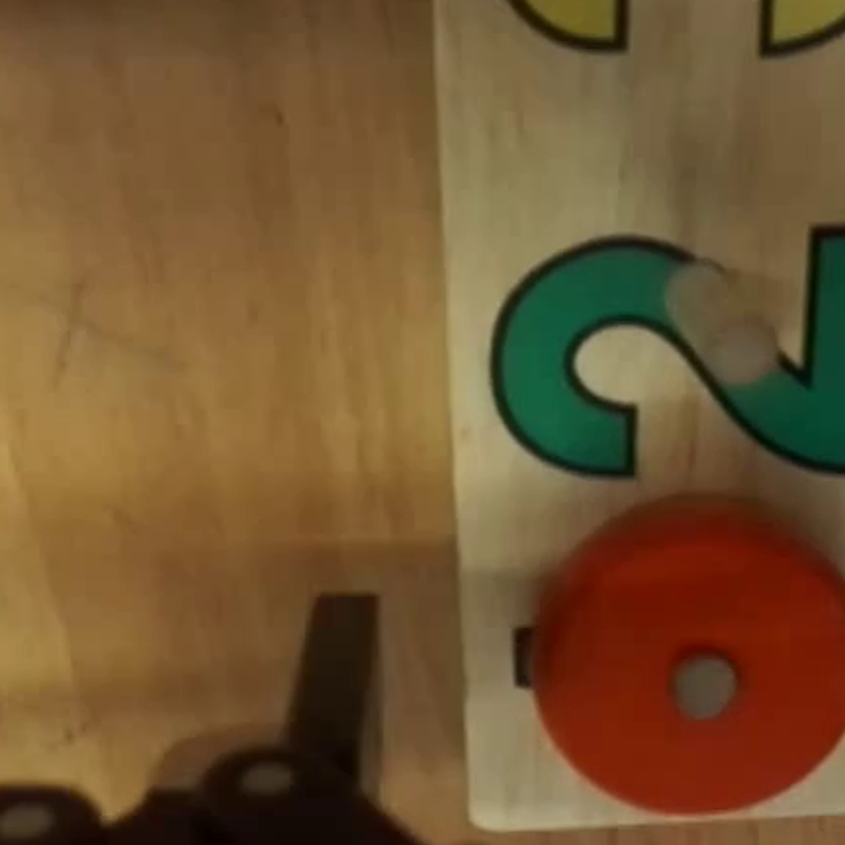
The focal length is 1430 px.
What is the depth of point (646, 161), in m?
0.157
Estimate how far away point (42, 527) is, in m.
0.170
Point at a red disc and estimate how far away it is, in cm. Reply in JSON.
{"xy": [642, 615], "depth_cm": 15.9}
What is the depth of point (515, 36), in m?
0.152
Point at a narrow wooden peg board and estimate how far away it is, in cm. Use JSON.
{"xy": [701, 151], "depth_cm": 15.6}
